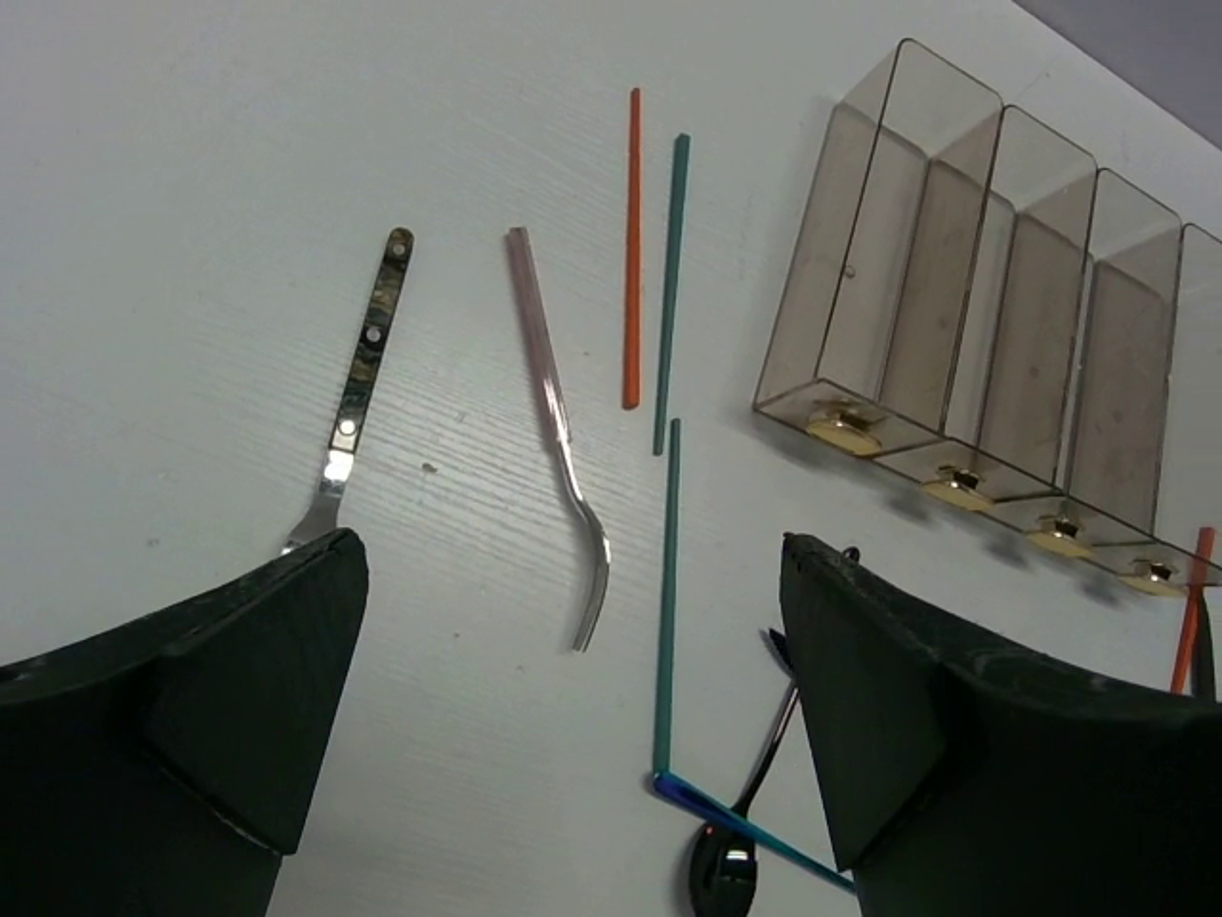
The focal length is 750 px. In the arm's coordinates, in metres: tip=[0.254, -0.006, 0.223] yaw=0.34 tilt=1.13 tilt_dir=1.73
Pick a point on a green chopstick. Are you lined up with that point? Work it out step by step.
Green chopstick: at (680, 142)
Going straight down, the gripper lands at: (419, 590)
Error right in the picture ≈ 0.131 m
Error up in the picture ≈ 0.257 m
Picture right, in the arm's axes = (cos(yaw), sin(yaw)) = (cos(0.34), sin(0.34)) = (0.943, 0.333)
Picture up, in the arm's axes = (-sin(yaw), cos(yaw)) = (-0.333, 0.943)
Move = error right * picture right + error up * picture up = 0.131 * (0.943, 0.333) + 0.257 * (-0.333, 0.943) = (0.038, 0.286) m
Goal = tip + move = (0.254, -0.006) + (0.038, 0.286) = (0.292, 0.280) m
Length of the move = sqrt(0.038^2 + 0.286^2) = 0.289 m
Lined up (within 0.02 m)? 0.289 >= 0.02, so no
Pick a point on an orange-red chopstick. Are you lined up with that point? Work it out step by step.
Orange-red chopstick: at (634, 115)
Going straight down, the gripper lands at: (419, 590)
Error right in the picture ≈ 0.103 m
Error up in the picture ≈ 0.267 m
Picture right, in the arm's axes = (cos(yaw), sin(yaw)) = (cos(0.34), sin(0.34)) = (0.943, 0.333)
Picture up, in the arm's axes = (-sin(yaw), cos(yaw)) = (-0.333, 0.943)
Move = error right * picture right + error up * picture up = 0.103 * (0.943, 0.333) + 0.267 * (-0.333, 0.943) = (0.008, 0.286) m
Goal = tip + move = (0.254, -0.006) + (0.008, 0.286) = (0.262, 0.280) m
Length of the move = sqrt(0.008^2 + 0.286^2) = 0.286 m
Lined up (within 0.02 m)? 0.286 >= 0.02, so no
